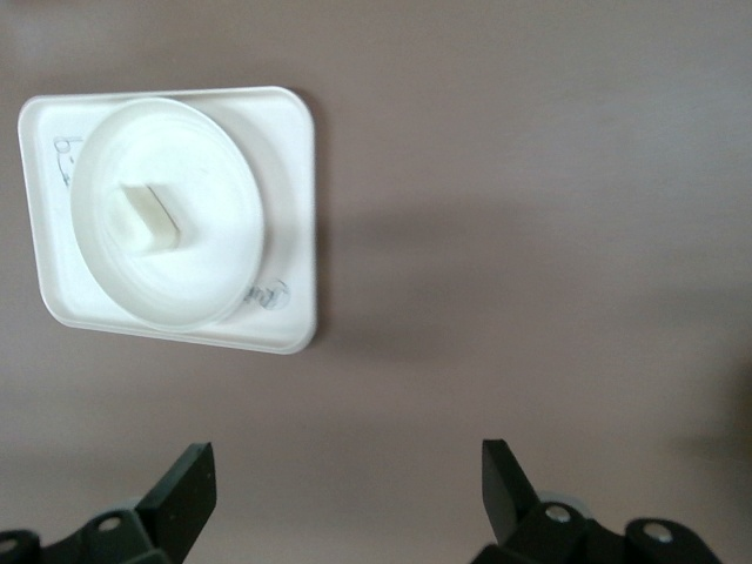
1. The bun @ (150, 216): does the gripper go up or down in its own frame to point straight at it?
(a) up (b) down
a
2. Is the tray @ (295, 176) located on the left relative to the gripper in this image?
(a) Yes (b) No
a
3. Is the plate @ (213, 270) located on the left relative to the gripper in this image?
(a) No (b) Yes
b
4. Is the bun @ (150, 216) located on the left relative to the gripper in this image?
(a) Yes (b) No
a
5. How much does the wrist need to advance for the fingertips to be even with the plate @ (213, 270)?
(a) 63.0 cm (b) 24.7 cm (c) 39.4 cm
b
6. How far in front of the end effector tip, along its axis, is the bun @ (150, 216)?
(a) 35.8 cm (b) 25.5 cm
b
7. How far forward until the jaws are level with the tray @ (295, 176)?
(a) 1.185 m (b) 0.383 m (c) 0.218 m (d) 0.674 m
c
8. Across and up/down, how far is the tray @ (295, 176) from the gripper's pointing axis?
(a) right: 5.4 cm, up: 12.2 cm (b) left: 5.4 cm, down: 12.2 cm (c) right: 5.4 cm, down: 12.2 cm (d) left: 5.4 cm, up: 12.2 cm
d
